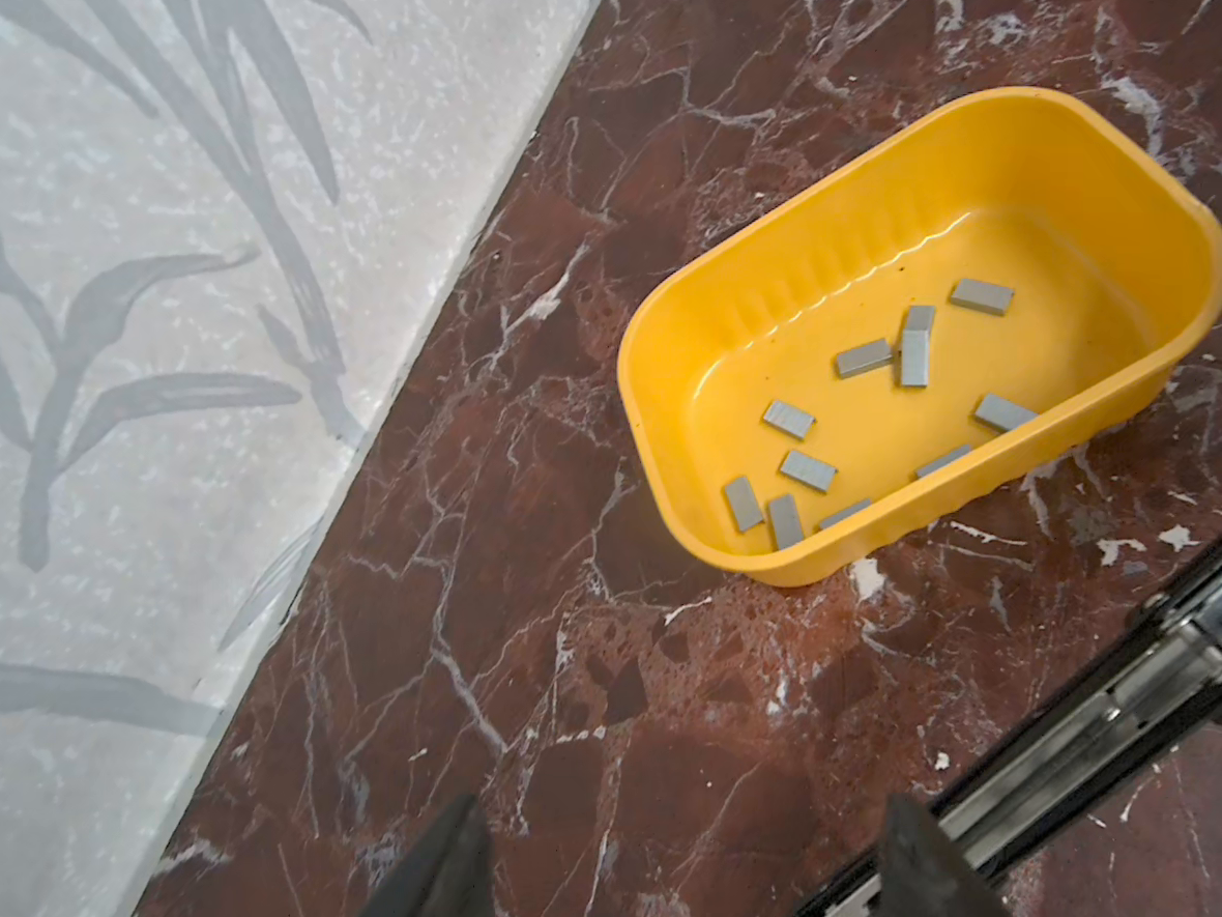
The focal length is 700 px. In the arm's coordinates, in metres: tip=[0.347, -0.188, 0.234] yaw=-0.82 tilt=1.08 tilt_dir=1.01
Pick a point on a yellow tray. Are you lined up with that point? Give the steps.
Yellow tray: at (1007, 192)
Going straight down, the gripper lands at: (927, 873)
Error right in the picture ≈ 0.098 m
Error up in the picture ≈ 0.287 m
Picture right, in the arm's axes = (cos(yaw), sin(yaw)) = (cos(-0.82), sin(-0.82)) = (0.682, -0.731)
Picture up, in the arm's axes = (-sin(yaw), cos(yaw)) = (0.731, 0.682)
Move = error right × picture right + error up × picture up = 0.098 × (0.682, -0.731) + 0.287 × (0.731, 0.682) = (0.277, 0.124) m
Goal = tip + move = (0.347, -0.188) + (0.277, 0.124) = (0.624, -0.064) m
Length of the move = √(0.277² + 0.124²) = 0.303 m
Lined up (within 0.02 m)? 0.303 ≥ 0.02, so no
